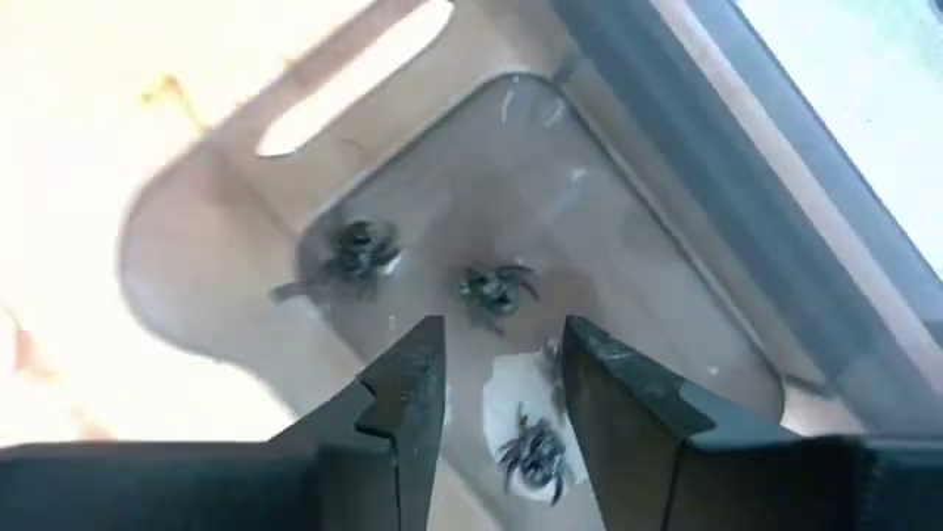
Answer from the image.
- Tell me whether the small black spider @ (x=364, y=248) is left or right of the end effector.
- Left.
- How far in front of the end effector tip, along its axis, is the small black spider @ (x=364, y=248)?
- 7.0 cm.
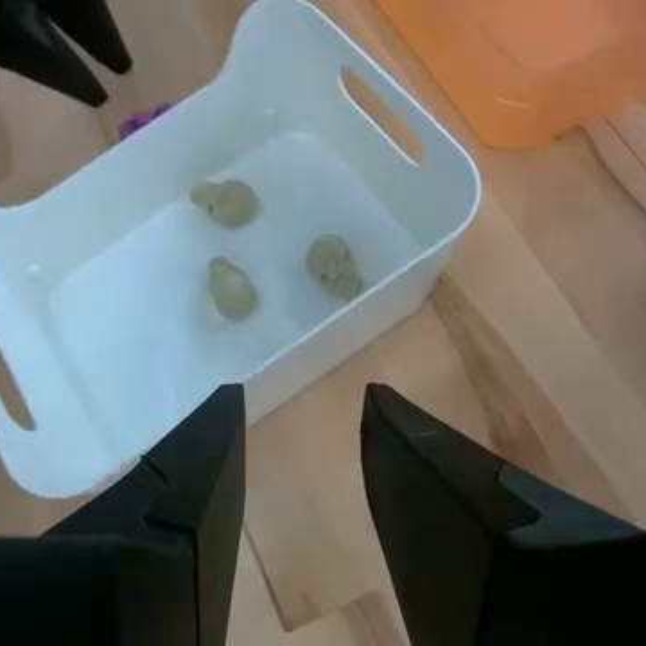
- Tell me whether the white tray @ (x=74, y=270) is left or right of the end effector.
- Left.
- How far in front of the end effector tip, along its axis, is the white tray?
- 20.1 cm.
